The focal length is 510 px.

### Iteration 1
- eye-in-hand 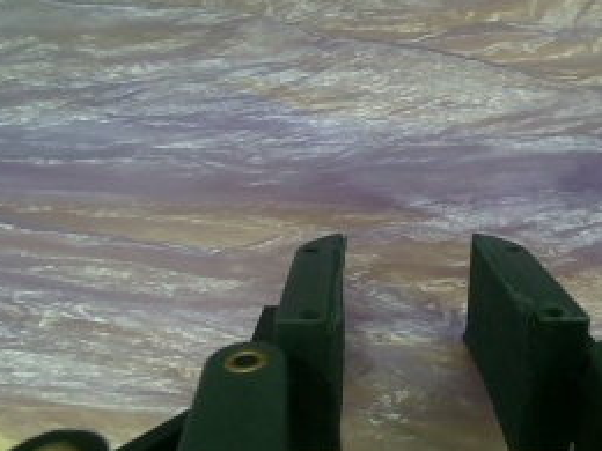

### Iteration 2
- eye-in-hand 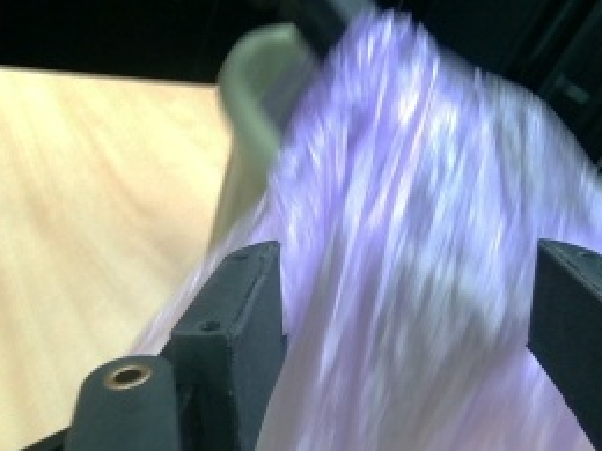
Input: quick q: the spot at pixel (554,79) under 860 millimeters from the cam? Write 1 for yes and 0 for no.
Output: 0
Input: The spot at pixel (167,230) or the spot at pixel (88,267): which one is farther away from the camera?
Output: spot at pixel (167,230)
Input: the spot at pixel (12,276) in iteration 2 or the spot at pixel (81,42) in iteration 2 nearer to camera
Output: spot at pixel (12,276) in iteration 2
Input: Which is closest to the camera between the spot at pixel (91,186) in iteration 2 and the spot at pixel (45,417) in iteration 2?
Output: spot at pixel (45,417) in iteration 2
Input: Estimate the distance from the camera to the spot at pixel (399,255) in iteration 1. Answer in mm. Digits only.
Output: 128
